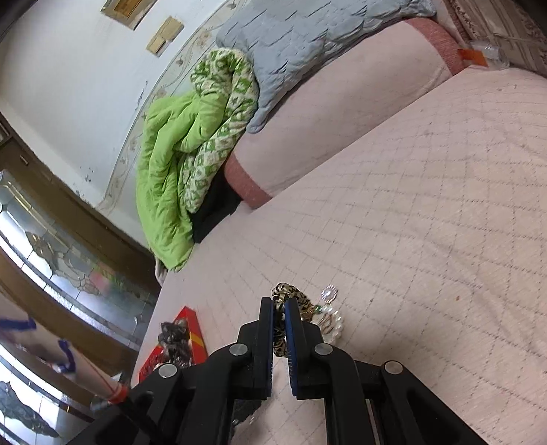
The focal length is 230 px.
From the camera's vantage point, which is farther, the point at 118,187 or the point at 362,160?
the point at 118,187

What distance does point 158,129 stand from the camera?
2.234 feet

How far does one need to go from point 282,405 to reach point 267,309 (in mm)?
177

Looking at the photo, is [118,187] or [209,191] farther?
[118,187]

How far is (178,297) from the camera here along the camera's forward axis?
641 millimetres

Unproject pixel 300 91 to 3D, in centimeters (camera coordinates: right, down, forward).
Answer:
(6.5, -32.9, 49.7)

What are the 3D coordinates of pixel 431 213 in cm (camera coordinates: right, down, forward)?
(18.1, -1.4, 21.6)

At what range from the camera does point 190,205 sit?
753 mm

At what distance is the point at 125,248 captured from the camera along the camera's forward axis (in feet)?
3.725

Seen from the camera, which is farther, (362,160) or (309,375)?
(362,160)

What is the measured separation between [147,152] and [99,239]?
0.684m

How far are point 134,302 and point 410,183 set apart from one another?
1.313m

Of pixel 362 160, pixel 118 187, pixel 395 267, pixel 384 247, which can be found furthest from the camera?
pixel 118 187

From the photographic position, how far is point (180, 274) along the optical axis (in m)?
0.746

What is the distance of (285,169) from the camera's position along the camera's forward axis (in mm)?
589

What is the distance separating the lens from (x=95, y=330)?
0.771 metres

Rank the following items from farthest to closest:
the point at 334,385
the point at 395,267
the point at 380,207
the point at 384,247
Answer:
the point at 380,207
the point at 384,247
the point at 395,267
the point at 334,385

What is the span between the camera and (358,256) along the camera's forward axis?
0.868 feet

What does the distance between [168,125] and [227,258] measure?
1.624 ft

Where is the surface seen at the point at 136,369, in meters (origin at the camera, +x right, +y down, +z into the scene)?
(-0.485, 0.495, 0.558)

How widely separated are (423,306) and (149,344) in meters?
0.770

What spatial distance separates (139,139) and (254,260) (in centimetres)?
86.0

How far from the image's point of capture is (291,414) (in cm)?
17.0
